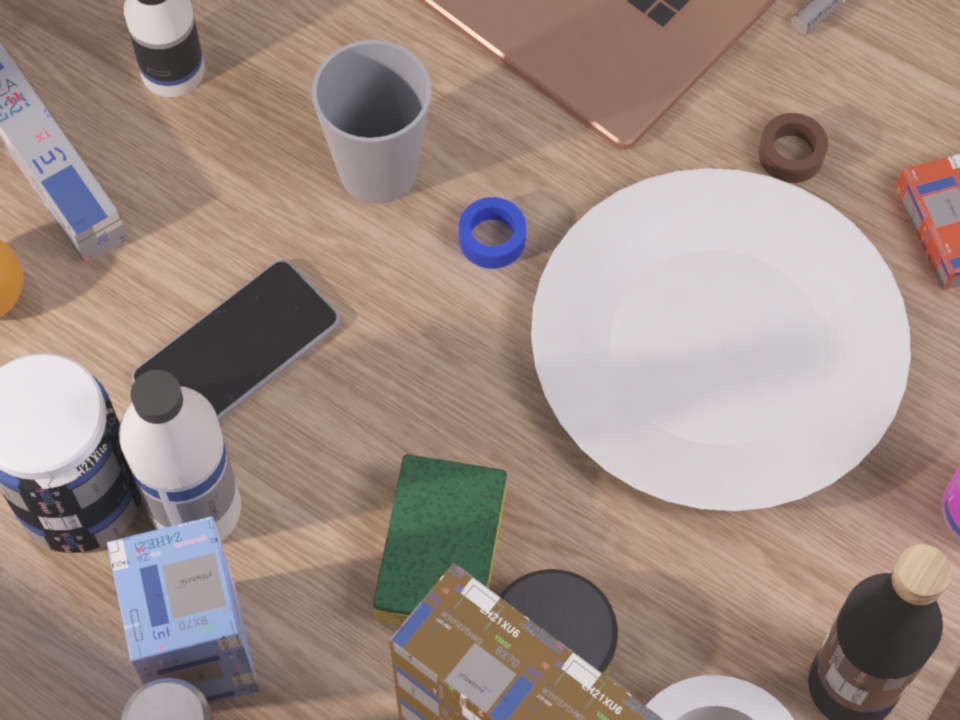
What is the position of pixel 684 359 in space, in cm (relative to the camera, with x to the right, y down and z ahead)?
(14.5, 0.0, 142.9)

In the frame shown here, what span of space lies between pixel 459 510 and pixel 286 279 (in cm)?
22.5

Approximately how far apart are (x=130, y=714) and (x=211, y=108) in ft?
1.697

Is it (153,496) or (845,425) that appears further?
(845,425)

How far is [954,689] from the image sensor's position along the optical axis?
224.2 centimetres

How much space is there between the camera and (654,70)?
4.988 ft

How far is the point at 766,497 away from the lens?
1366 mm

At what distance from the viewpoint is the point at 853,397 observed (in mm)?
1408

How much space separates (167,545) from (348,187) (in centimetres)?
35.2

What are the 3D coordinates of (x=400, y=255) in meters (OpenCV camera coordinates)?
(-0.058, -0.076, 1.467)

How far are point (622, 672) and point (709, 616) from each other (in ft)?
0.232

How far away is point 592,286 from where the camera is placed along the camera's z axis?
1.445 metres

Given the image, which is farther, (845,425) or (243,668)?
(845,425)

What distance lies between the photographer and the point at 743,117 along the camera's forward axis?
4.978ft

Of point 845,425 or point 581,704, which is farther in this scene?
point 845,425

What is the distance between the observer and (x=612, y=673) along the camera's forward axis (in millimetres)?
1337

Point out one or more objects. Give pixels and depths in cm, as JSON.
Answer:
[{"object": "sponge", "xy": [437, 530], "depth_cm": 134.4}, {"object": "box", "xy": [183, 609], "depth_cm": 122.1}]

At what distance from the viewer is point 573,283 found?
1440 millimetres
